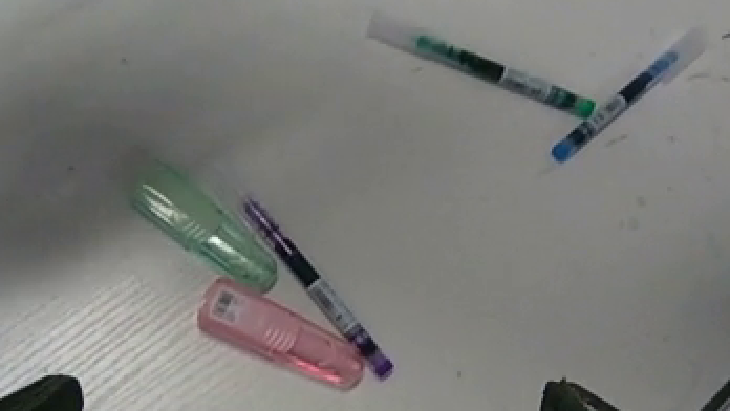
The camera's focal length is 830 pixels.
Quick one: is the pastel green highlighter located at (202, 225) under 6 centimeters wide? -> yes
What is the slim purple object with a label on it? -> It looks like a purple pen or marker.
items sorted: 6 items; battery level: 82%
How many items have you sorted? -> 6 items
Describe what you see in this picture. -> Several pens or markers and two translucent plastic items, one green and one pink, lie scattered on a pale surface, with dark gripper tips at the bottom edge.
